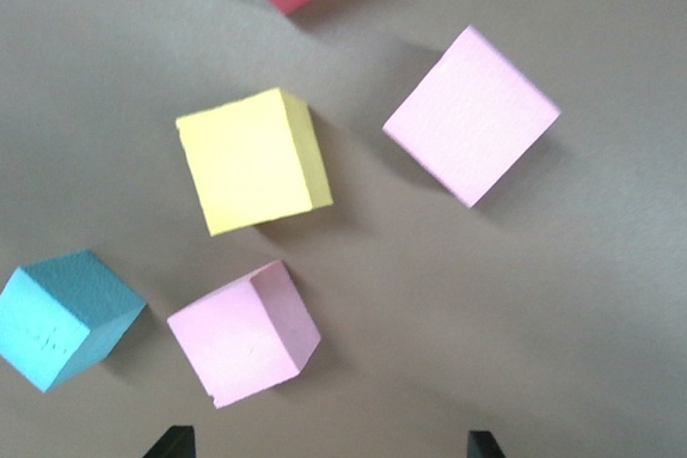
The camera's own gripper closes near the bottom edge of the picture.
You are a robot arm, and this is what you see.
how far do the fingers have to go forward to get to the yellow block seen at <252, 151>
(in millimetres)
approximately 88 millimetres

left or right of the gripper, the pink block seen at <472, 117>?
right

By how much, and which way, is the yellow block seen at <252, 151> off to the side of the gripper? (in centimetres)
left by 5 centimetres

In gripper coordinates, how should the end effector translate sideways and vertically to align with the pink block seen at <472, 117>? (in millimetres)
right by 63 millimetres and up by 134 millimetres

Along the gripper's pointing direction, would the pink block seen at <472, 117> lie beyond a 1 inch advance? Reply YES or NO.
YES

